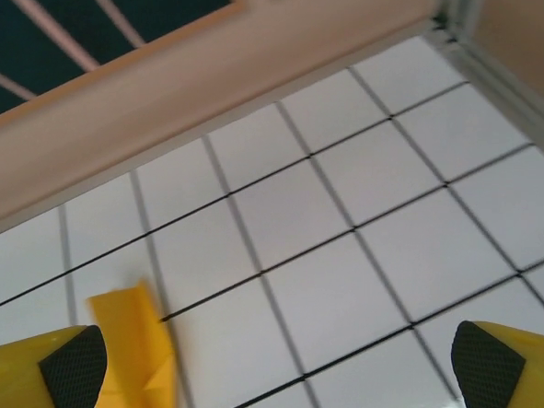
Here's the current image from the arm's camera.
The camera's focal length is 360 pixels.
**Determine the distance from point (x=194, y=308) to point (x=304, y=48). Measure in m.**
approx. 0.331 m

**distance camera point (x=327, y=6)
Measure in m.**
approx. 0.424 m

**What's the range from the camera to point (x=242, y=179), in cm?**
approx. 41.1 cm

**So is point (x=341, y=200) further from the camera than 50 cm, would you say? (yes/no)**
no

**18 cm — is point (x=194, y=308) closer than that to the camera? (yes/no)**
no

